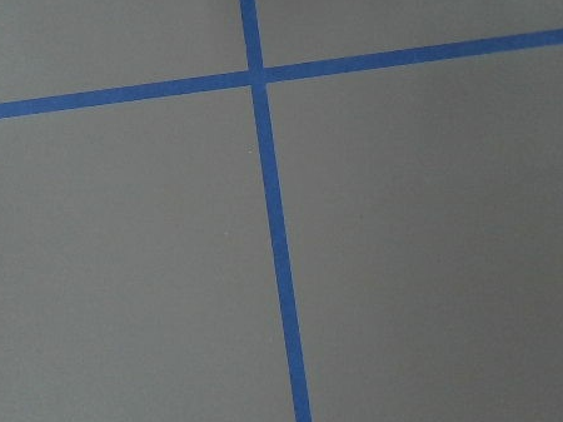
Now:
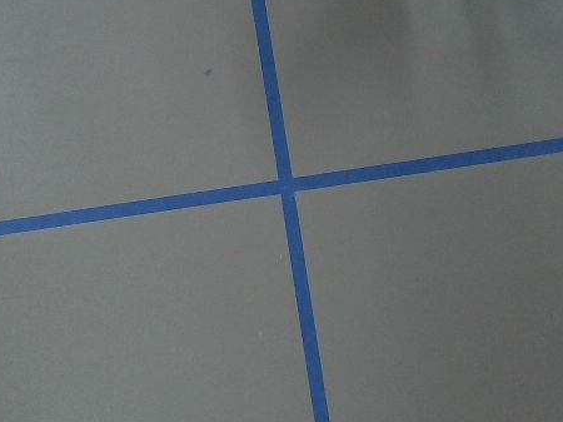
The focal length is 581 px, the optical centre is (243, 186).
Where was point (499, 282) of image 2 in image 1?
[480, 182]
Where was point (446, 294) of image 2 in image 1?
[423, 194]
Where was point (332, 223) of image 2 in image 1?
[305, 117]
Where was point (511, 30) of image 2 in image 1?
out of view
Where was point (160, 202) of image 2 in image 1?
[119, 92]
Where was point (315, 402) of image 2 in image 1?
[283, 305]
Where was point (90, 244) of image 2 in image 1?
[42, 137]
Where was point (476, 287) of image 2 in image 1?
[455, 187]
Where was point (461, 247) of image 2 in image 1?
[441, 144]
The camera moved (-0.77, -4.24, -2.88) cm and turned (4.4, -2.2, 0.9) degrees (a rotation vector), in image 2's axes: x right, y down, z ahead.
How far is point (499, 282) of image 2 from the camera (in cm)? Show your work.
Match in image 1: (480, 182)
Lens distortion: small
Corrected for the turn = (480, 182) rotated by (-4.4, 2.2, -0.9) degrees = (507, 223)
Parallax in y = 223 − 282 = -59 px
Pixels from centre = 223 − 186 = 37 px
Depth = (focal length × move down − pixels from centre × move ahead) / parallax = (581 × (-4.24) − 37 × (-2.88)) / (-59) = (-2463.44 − (-106.56)) / (-59) = -2356.88 / (-59) = 39.9 cm
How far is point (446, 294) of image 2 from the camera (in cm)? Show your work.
Match in image 1: (423, 194)
Lens distortion: small
Corrected for the turn = (423, 194) rotated by (-4.4, 2.2, -0.9) degrees = (449, 236)
Parallax in y = 236 − 294 = -58 px
Pixels from centre = 236 − 186 = 50 px
Depth = (focal length × move down − pixels from centre × move ahead) / parallax = (581 × (-4.24) − 50 × (-2.88)) / (-58) = (-2463.44 − (-144)) / (-58) = -2319.44 / (-58) = 40.0 cm
